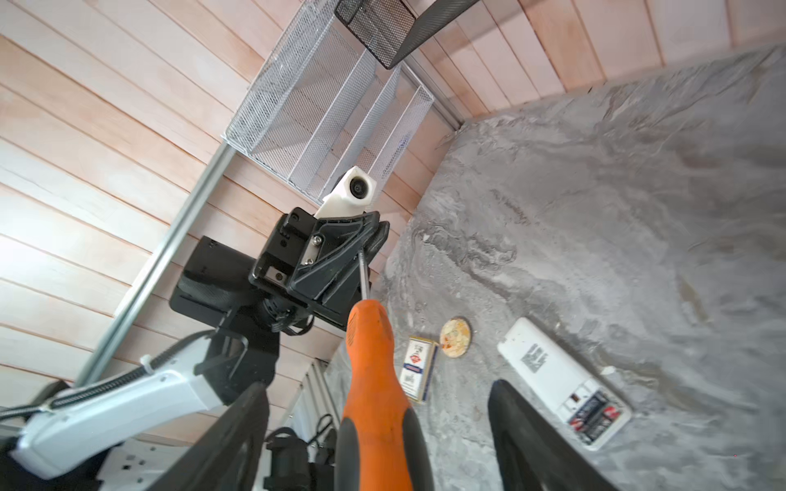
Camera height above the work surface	35.7cm.
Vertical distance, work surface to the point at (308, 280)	29.2cm.
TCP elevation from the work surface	29.2cm.
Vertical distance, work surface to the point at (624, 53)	1.7cm.
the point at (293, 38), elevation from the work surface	41.6cm.
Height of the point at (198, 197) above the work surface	42.1cm.
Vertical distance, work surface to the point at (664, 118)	0.0cm.
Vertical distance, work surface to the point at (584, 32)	7.1cm.
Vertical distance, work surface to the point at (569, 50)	5.3cm.
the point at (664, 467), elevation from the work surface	0.0cm.
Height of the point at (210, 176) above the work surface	42.3cm.
